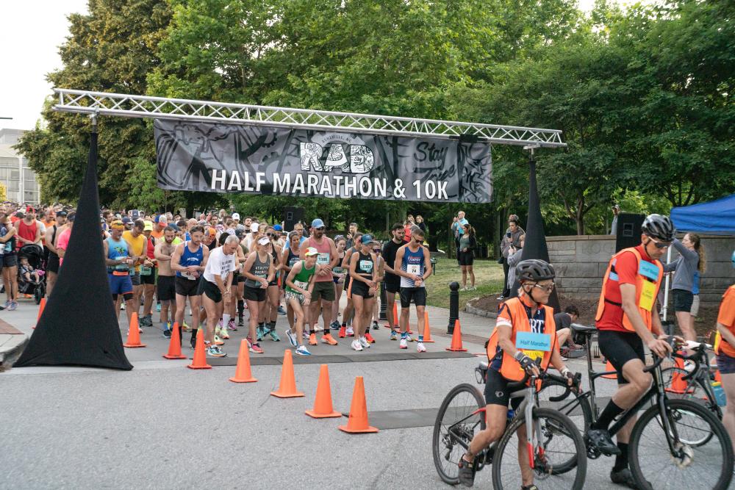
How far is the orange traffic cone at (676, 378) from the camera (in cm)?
634.8
